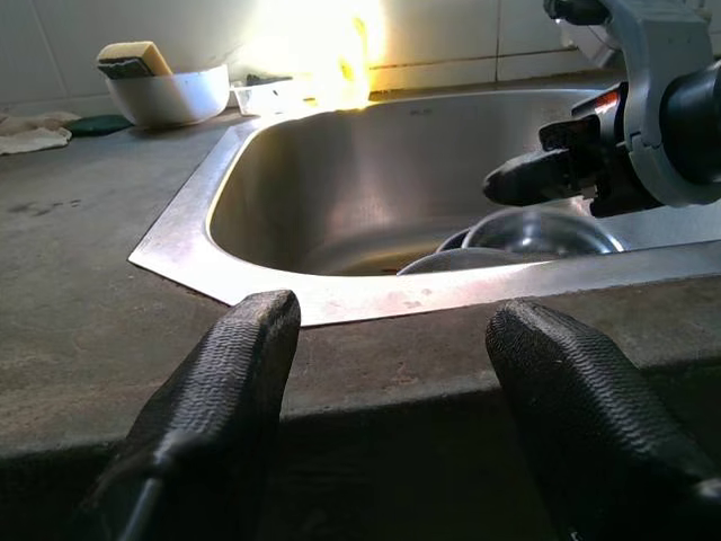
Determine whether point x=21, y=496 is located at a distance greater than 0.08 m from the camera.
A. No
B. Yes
B.
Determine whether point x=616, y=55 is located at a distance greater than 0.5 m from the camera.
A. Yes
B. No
B.
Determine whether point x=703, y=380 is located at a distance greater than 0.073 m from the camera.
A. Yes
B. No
A.
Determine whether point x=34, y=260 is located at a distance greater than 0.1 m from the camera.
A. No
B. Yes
B.
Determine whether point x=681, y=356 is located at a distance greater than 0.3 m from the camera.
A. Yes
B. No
B.
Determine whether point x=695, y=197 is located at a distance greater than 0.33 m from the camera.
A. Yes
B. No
B.
